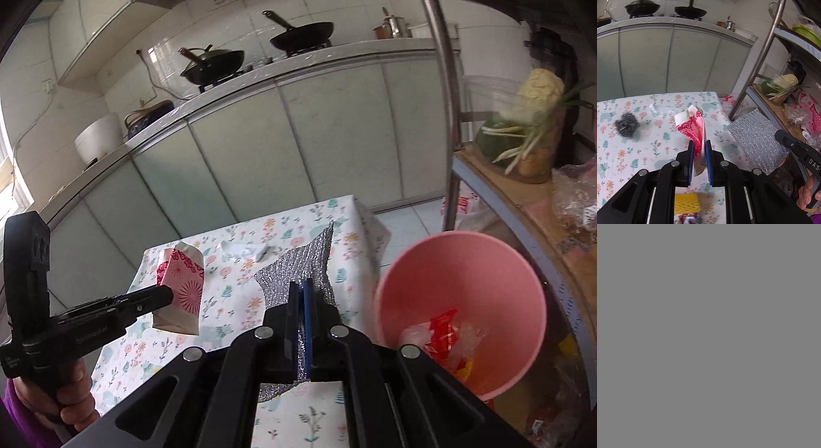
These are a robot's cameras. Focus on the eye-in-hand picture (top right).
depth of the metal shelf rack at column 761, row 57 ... 456 mm
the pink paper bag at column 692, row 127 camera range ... 124 mm
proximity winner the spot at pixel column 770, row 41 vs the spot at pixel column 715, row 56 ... the spot at pixel column 770, row 41
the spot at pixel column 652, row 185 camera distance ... 55 mm
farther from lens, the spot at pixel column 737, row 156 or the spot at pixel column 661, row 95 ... the spot at pixel column 661, row 95
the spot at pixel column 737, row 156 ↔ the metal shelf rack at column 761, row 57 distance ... 491 mm
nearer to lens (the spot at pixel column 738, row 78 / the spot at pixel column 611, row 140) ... the spot at pixel column 611, row 140
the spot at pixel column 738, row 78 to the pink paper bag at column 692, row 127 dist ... 1181 mm
